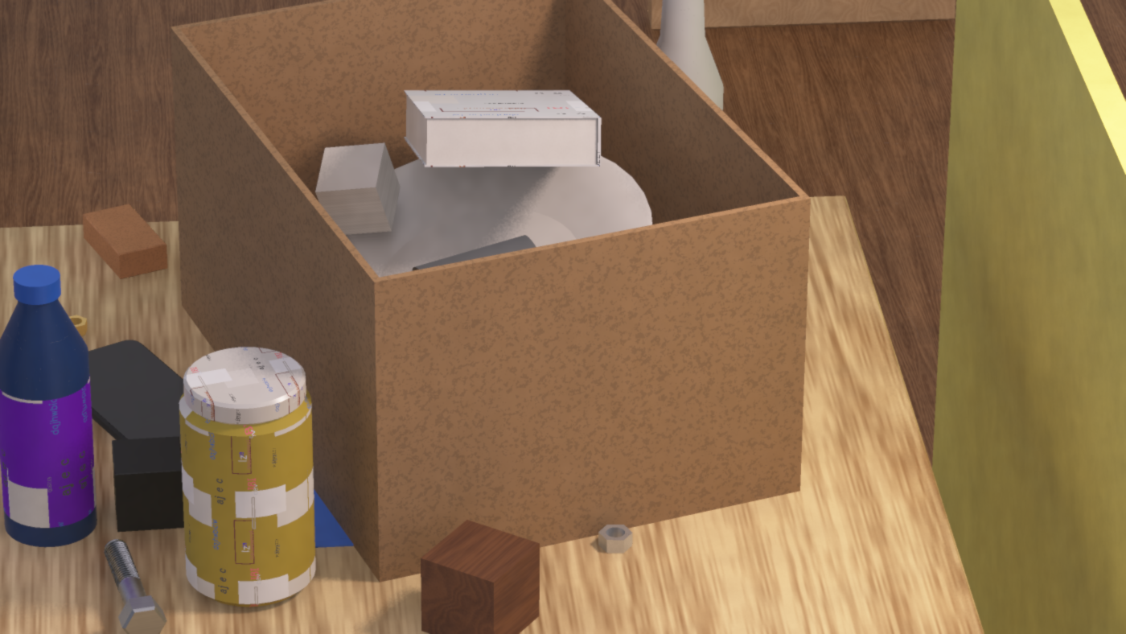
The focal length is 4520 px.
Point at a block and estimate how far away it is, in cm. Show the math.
Position in the image: (359, 187)
Endpoints: (354, 146), (361, 232)
Size in pixels = √((361 − 354)² + (232 − 146)²) = 86 px
Actual size ≈ 6.0 cm
Depth = focal length × actual size ÷ size in pixels = 4520 × 6.0 ÷ 86 = 315.3 cm
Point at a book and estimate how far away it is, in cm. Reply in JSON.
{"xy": [502, 129], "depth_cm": 299.3}
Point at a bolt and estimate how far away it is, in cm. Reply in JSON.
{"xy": [133, 593], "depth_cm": 286.4}
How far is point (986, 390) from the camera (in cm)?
327.4
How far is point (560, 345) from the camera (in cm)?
288.5
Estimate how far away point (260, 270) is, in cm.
303.6
